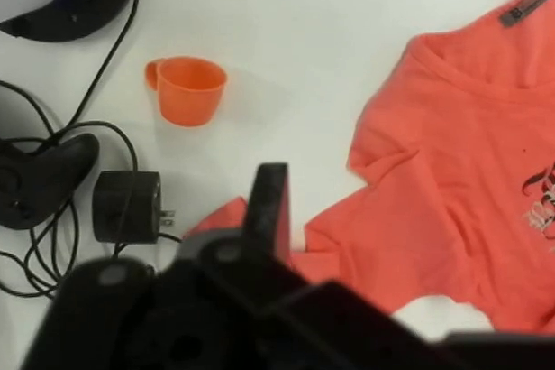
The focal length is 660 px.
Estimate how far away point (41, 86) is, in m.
0.58
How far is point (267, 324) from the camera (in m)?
0.09
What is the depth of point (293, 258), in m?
0.63
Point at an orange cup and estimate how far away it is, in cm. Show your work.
Location: (187, 89)
Endpoints: (157, 92), (222, 92)
Apparent size = 222 - 157 = 65 px
Actual size ~ 5.2 cm
Depth = focal length * actual size / apparent size = 660 * 5.2 / 65 = 52.8 cm
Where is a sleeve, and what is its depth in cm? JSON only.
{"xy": [379, 233], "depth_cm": 61.5}
